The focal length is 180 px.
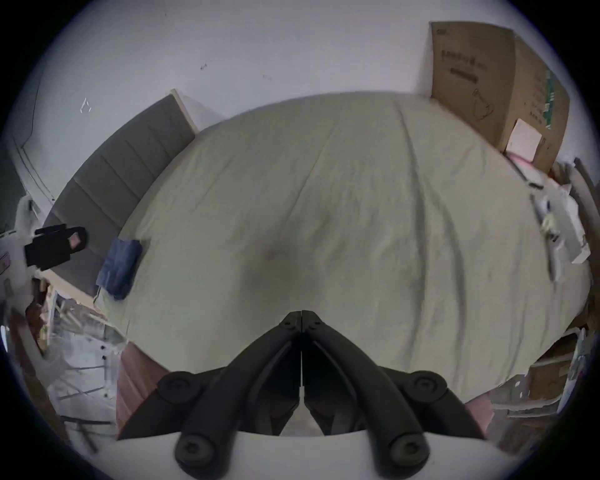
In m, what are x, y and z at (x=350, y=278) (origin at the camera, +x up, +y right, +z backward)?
(-0.050, 0.067, -0.223)

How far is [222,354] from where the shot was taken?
199mm

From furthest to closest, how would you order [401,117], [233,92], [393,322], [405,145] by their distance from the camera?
[233,92]
[401,117]
[405,145]
[393,322]

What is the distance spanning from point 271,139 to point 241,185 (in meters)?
0.22

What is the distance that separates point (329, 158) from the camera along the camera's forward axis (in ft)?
1.21

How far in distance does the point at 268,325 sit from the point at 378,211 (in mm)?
237

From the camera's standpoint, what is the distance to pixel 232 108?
848 mm

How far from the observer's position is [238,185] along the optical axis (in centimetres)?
39.3

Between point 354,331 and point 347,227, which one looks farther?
point 347,227

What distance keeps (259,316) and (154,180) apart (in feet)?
3.01

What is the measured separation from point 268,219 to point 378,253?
7.54 inches

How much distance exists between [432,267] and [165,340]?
44.5cm

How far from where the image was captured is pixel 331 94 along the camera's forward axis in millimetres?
714

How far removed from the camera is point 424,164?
0.991 feet

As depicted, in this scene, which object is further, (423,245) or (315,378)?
(423,245)

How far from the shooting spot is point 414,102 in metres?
0.53

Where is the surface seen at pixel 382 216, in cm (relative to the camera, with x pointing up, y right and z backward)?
(3.8, 13.0, -26.1)

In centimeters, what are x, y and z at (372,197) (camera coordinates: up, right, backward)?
(7.4, 12.5, -28.5)

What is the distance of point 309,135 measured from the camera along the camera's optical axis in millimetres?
456

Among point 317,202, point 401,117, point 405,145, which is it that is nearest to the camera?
point 317,202

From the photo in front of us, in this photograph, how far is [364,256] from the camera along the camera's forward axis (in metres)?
0.23

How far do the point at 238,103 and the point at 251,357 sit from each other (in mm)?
1214
